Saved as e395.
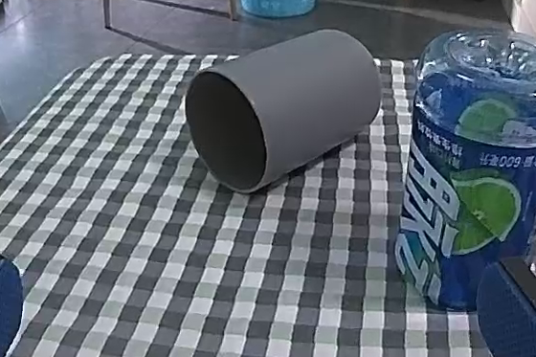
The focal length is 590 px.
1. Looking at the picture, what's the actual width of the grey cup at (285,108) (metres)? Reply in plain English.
Close to 0.067 m.
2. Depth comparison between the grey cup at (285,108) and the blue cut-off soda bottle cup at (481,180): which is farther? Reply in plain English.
It's the grey cup.
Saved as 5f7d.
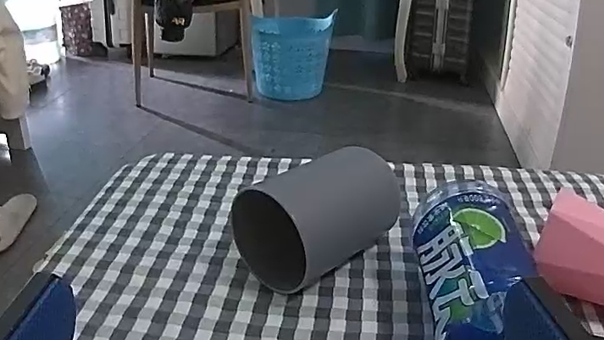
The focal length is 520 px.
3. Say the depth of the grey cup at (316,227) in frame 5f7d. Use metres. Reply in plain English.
0.300 m or so.
